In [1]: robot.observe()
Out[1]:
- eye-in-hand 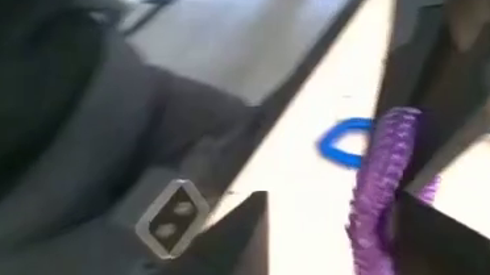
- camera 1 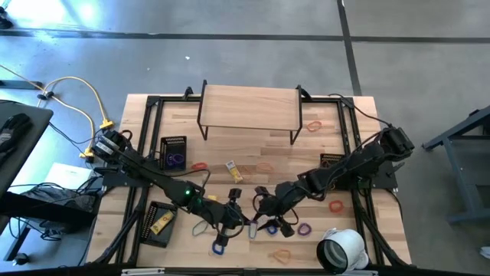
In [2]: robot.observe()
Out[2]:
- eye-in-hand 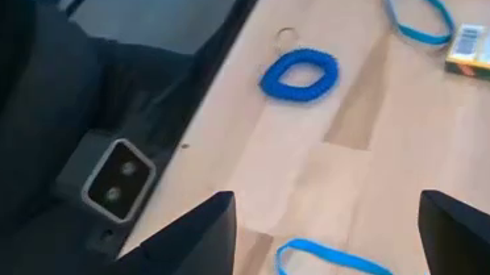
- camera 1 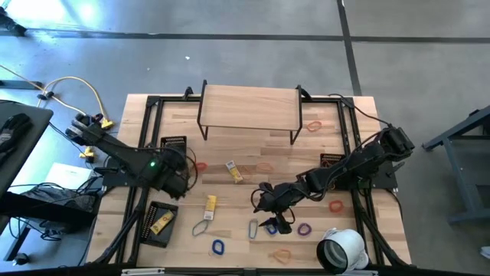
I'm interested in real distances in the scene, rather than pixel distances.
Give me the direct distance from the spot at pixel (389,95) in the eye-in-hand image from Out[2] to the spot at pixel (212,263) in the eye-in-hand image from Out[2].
9.2 inches
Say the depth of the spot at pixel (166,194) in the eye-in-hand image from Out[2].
11.8 inches
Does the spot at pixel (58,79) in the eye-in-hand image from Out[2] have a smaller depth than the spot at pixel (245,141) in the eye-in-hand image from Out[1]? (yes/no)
no
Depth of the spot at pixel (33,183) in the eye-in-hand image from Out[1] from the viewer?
21.7 inches
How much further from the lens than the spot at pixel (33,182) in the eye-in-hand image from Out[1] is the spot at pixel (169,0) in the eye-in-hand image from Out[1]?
64.8 inches
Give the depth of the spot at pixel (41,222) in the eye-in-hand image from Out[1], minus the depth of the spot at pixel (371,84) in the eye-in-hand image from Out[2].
10.6 inches
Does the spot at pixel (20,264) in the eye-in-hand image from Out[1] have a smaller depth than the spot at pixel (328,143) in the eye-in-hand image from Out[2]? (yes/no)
no
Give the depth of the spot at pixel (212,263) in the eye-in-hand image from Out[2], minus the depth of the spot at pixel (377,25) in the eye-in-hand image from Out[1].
-12.8 inches
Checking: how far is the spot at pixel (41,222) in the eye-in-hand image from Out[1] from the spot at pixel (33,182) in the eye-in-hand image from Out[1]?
2.1 inches
